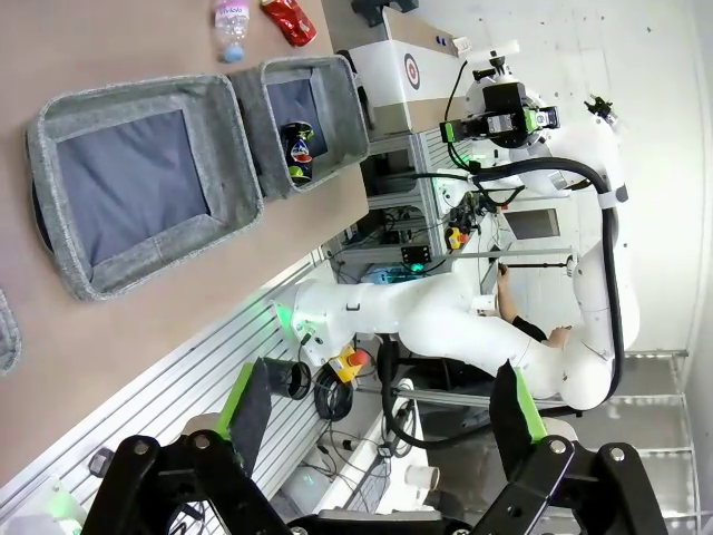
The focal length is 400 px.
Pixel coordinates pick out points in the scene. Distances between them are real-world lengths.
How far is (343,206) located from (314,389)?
47.6 centimetres

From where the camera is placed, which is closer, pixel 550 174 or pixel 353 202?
pixel 550 174

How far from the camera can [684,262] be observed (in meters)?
2.635

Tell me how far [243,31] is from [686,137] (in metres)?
3.247

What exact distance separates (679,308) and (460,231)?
98.39 inches

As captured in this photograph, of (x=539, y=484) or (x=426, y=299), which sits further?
(x=426, y=299)

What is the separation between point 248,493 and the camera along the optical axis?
8.0cm

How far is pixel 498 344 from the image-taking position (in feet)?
2.358

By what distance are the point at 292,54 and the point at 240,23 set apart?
20.1 cm

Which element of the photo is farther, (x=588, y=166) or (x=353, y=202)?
(x=353, y=202)

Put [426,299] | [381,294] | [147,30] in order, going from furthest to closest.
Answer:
[381,294] → [426,299] → [147,30]

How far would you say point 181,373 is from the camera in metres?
0.681

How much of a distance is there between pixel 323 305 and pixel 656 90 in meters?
3.039

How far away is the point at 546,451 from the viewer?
0.091m

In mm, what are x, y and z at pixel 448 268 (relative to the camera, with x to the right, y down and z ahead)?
(436, -36, 1990)

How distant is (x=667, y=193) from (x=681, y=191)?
0.124 meters

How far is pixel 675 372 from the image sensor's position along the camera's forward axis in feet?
9.210

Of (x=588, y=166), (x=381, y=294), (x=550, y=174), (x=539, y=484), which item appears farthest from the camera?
(x=381, y=294)

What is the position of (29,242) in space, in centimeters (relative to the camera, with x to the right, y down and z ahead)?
(-36.6, -3.6, 33.8)

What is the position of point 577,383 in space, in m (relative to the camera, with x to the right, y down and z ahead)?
(0.391, 0.196, 0.641)

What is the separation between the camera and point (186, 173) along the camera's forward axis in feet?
1.735

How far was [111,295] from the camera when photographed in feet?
1.204

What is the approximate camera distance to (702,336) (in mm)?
2573
